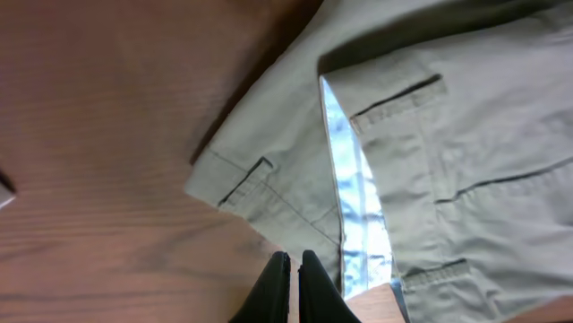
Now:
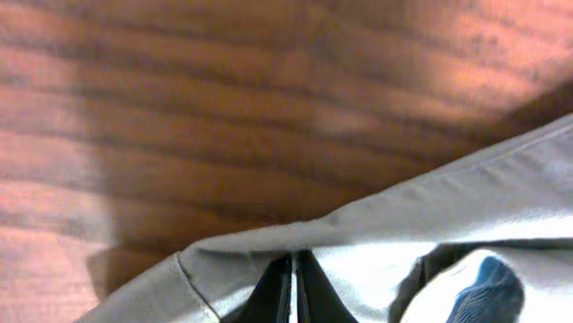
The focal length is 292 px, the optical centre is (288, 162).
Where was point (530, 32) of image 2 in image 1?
out of view
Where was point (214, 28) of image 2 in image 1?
out of view
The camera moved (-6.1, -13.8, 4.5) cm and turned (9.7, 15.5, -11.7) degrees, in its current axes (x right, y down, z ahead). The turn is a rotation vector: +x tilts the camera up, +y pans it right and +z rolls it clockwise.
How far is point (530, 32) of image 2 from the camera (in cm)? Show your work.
In image 1: out of view, so can't triangulate
Depth by eye ~ 8.4 cm
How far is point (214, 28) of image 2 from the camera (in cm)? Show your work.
In image 1: out of view, so can't triangulate
Depth by eye ~ 6.9 cm
